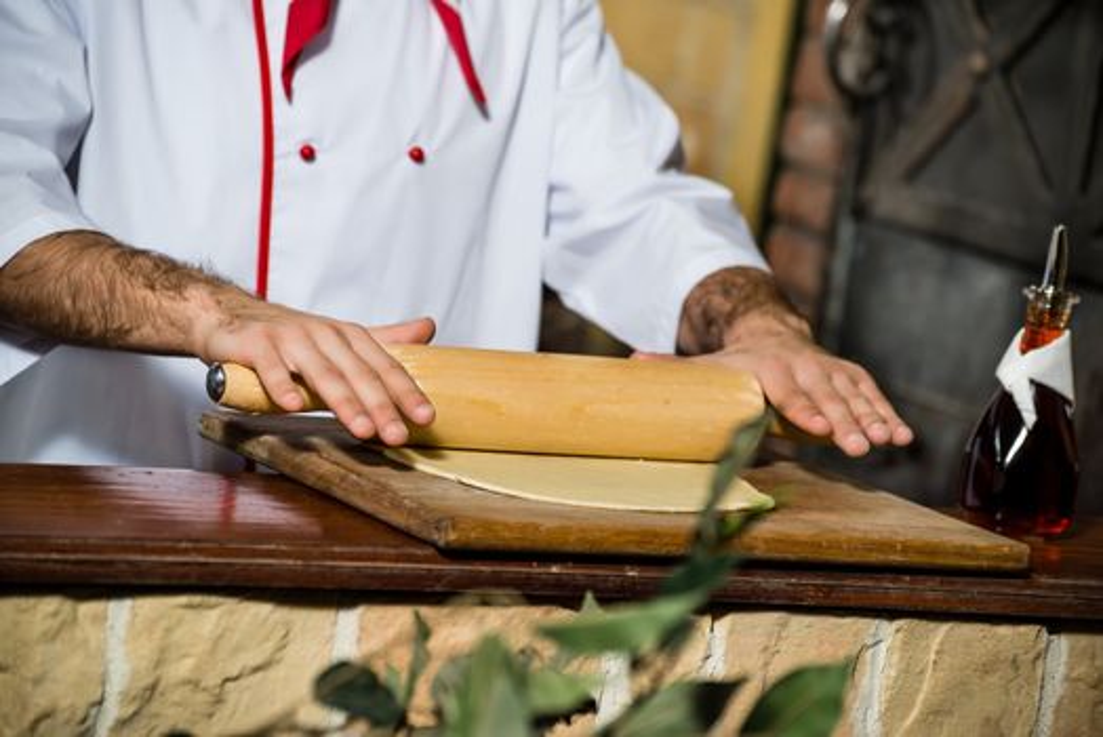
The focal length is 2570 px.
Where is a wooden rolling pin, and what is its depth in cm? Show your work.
Location: (552, 401)
Endpoints: (207, 384), (763, 409)
Apparent size = sqrt((763 - 207)**2 + (409 - 384)**2) = 557 px
Physical size ~ 40.5 cm
Distance = focal length * physical size / apparent size = 2570 * 40.5 / 557 = 186.9 cm
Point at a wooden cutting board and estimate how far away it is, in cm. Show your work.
Location: (611, 533)
Endpoints: (201, 432), (1028, 559)
Apparent size = sqrt((1028 - 201)**2 + (559 - 432)**2) = 837 px
Physical size ~ 56.5 cm
Distance = focal length * physical size / apparent size = 2570 * 56.5 / 837 = 173.5 cm
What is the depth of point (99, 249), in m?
1.955
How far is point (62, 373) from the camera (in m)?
2.221
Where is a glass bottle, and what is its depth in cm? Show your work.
Location: (1019, 451)
Endpoints: (1011, 533), (1061, 226)
Apparent size = sqrt((1061 - 1011)**2 + (533 - 226)**2) = 311 px
Physical size ~ 23.3 cm
Distance = focal length * physical size / apparent size = 2570 * 23.3 / 311 = 192.5 cm
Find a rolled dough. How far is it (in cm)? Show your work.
Location: (582, 479)
Endpoints: (388, 453), (771, 500)
Apparent size = sqrt((771 - 388)**2 + (500 - 453)**2) = 386 px
Physical size ~ 27.0 cm
Distance = focal length * physical size / apparent size = 2570 * 27.0 / 386 = 179.8 cm
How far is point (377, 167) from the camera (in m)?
2.288
